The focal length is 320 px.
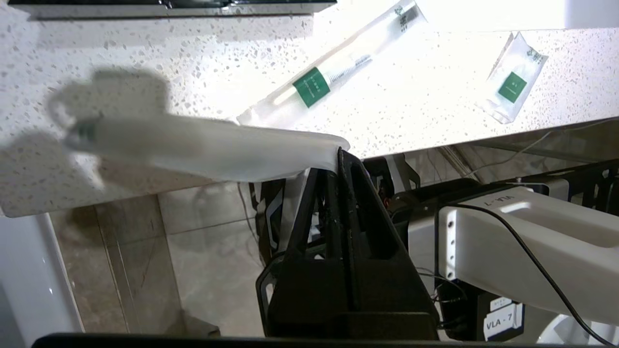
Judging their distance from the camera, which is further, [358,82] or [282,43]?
[358,82]

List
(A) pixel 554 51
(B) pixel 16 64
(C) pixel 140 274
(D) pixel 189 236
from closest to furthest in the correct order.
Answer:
(B) pixel 16 64
(A) pixel 554 51
(C) pixel 140 274
(D) pixel 189 236

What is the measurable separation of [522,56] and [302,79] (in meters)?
0.27

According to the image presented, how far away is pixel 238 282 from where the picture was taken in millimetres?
1337

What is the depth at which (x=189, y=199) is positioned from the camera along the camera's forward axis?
45.86 inches

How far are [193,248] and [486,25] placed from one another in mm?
1170

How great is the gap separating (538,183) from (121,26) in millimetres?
670

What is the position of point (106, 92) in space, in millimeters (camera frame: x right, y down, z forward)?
(-165, -69, 254)

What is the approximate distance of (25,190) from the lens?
25.0 cm

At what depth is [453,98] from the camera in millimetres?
371

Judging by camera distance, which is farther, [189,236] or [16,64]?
[189,236]

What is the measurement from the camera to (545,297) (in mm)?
384

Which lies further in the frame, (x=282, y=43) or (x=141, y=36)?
(x=282, y=43)

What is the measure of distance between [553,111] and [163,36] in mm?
494

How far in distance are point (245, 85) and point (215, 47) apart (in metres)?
0.04

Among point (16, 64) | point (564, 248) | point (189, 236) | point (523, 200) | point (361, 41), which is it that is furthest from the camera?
point (189, 236)

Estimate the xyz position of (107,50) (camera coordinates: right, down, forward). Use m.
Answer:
(-0.160, -0.101, 0.248)

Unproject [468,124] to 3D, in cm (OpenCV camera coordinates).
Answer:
(19.6, -6.5, 38.9)

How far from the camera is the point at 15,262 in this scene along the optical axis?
454mm

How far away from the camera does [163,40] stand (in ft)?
0.85

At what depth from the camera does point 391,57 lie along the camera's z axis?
0.33 meters

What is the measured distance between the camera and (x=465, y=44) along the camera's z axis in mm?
359

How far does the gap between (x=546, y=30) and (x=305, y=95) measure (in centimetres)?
33.7
